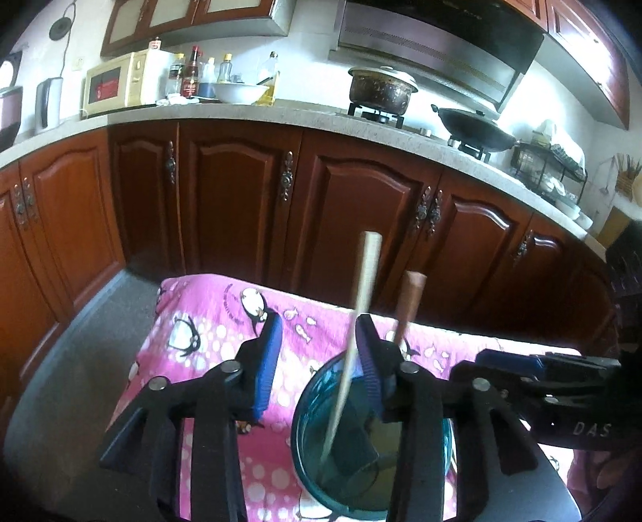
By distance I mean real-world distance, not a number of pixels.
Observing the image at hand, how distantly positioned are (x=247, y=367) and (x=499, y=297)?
103.2 centimetres

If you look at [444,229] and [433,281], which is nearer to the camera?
[444,229]

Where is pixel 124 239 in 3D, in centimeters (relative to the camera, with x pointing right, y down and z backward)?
(-87.4, -10.5, -86.9)

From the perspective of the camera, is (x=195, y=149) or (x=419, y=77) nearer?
(x=195, y=149)

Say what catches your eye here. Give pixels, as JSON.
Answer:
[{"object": "chopstick", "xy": [352, 345]}]

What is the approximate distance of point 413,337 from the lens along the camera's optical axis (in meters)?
0.30

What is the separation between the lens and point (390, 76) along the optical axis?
0.59 metres

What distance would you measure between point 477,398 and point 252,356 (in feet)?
0.27

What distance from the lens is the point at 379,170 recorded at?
0.63 metres

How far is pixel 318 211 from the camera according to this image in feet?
2.34

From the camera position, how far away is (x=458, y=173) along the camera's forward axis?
58.5 centimetres

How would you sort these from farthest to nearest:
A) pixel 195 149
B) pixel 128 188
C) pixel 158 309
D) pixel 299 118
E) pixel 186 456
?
1. pixel 128 188
2. pixel 195 149
3. pixel 299 118
4. pixel 158 309
5. pixel 186 456

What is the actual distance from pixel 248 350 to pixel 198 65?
3.860ft

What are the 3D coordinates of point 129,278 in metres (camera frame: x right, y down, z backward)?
(-0.935, 0.080, -0.966)

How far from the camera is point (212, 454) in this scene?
0.04m

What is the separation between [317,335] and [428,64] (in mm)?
1194

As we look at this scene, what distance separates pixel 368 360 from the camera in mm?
95

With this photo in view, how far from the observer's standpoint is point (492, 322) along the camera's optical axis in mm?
849
